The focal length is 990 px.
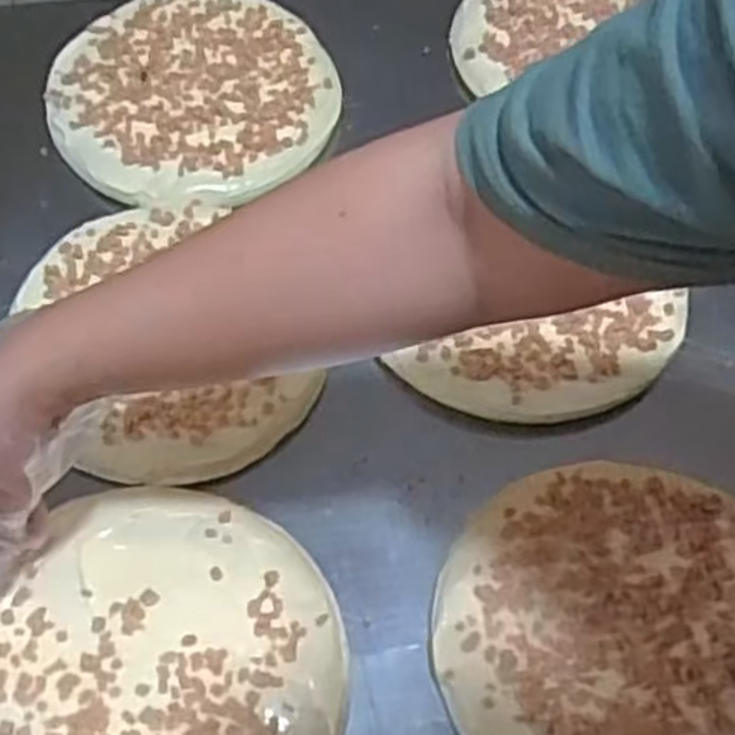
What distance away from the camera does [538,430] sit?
60.0cm

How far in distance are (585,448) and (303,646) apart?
21.2 cm

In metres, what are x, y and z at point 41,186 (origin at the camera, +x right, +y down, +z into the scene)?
(-0.228, -0.127, 0.674)

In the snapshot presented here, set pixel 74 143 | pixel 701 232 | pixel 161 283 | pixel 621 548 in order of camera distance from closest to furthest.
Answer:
pixel 701 232 → pixel 161 283 → pixel 621 548 → pixel 74 143

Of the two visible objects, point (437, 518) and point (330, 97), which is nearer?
point (437, 518)

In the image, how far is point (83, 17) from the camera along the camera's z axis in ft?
2.404

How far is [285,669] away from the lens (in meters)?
0.493

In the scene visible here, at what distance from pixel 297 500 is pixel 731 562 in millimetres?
229

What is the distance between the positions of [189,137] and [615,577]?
0.394 meters

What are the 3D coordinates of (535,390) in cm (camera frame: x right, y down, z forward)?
(9.6, 1.3, 58.9)

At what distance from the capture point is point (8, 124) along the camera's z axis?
2.277ft

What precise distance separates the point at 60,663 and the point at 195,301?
8.31 inches

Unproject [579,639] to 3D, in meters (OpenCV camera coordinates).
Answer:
(0.104, 0.135, 0.512)

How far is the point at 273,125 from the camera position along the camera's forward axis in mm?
690

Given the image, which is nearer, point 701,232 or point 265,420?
point 701,232

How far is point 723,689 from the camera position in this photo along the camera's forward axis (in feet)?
1.629

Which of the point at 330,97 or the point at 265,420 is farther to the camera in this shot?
the point at 330,97

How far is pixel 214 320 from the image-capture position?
392 millimetres

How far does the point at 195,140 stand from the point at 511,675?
15.81 inches

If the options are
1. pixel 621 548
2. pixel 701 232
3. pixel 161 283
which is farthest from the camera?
pixel 621 548

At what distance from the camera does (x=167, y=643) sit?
0.493 metres

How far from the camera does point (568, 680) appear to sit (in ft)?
1.639

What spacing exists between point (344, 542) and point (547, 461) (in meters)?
0.133
